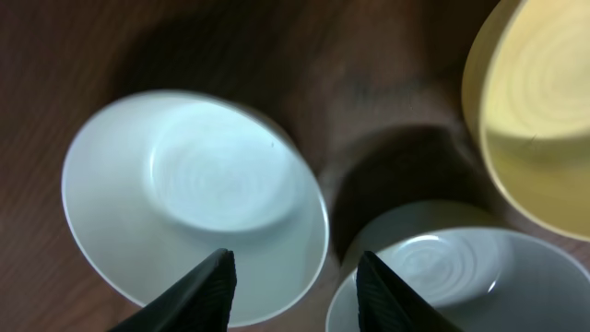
Break down the path from the hand to the yellow cup seen at [527, 67] into its three gripper-frame parts. Give it in centimetres. right 10.6, up 5.5, forward 6.9
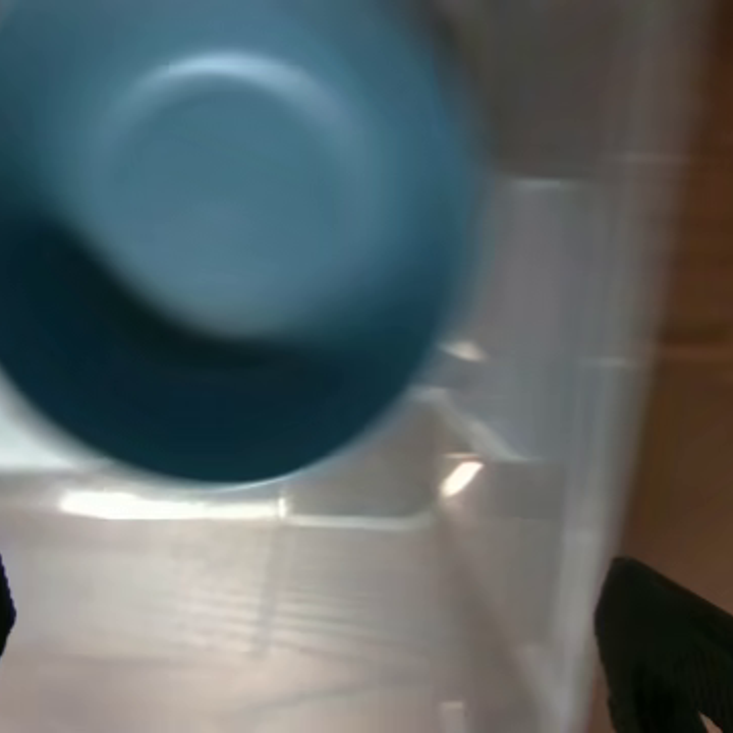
Break down the path from the hand to the light blue cup seen at [210, 155] into its three gripper-frame parts. Give it in centimetres. left 3.4, up 3.8, forward 19.8
